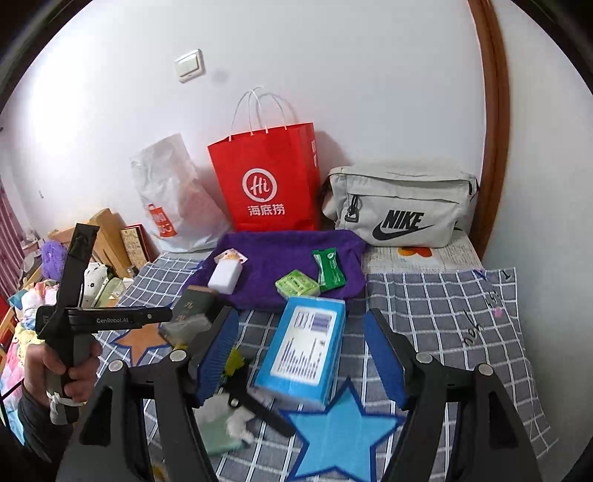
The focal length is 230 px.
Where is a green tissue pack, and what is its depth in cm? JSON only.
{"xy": [297, 284], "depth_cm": 42.0}
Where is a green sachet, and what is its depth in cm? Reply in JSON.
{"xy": [329, 269], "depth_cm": 46.4}
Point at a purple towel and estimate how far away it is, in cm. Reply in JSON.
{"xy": [282, 260], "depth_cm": 52.2}
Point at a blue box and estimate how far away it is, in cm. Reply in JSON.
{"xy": [302, 349], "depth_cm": 28.3}
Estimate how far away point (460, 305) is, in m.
0.344
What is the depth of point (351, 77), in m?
0.412
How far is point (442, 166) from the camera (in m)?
0.495
